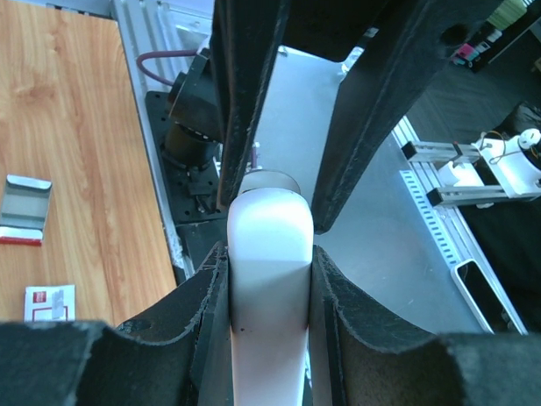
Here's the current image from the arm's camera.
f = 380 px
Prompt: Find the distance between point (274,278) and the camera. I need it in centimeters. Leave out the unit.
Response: 12.1

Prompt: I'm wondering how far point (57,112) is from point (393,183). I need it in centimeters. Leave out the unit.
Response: 53.9

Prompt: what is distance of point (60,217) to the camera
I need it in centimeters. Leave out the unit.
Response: 38.6

